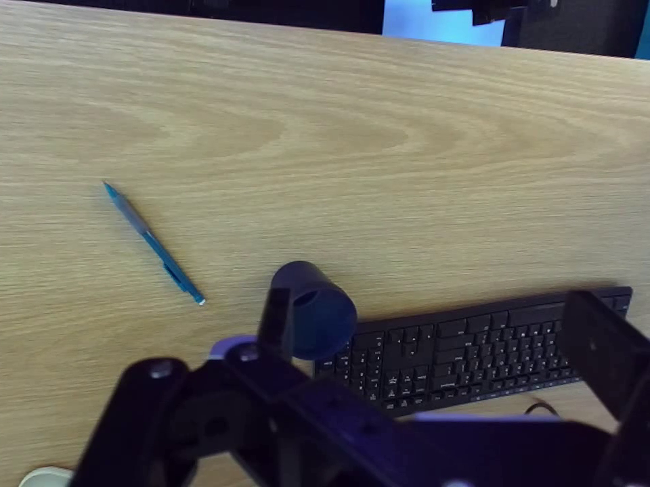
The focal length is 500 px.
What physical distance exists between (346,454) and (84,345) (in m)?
0.469

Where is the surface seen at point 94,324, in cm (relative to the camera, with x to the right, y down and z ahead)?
(-21.8, 7.7, 47.6)

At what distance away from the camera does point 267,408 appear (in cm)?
9.9

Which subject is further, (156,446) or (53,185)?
(53,185)

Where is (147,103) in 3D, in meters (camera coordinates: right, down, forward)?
(-0.145, -0.115, 0.413)

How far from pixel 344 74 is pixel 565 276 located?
376 millimetres

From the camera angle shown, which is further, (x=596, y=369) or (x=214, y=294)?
(x=214, y=294)

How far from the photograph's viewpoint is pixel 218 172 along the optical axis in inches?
17.74

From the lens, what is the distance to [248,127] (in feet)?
1.447

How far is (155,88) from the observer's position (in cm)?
41.0

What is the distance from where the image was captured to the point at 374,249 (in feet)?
1.717

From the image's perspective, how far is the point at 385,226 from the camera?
0.516 meters

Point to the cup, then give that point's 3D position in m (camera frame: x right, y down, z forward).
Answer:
[326, 317], at (0.001, 0.066, 0.442)

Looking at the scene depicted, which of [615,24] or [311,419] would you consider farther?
[615,24]

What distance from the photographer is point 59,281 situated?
1.481 feet

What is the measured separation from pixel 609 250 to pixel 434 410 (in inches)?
11.63

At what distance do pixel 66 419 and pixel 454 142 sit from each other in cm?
48.2

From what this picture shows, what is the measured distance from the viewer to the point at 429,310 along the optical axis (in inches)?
22.56
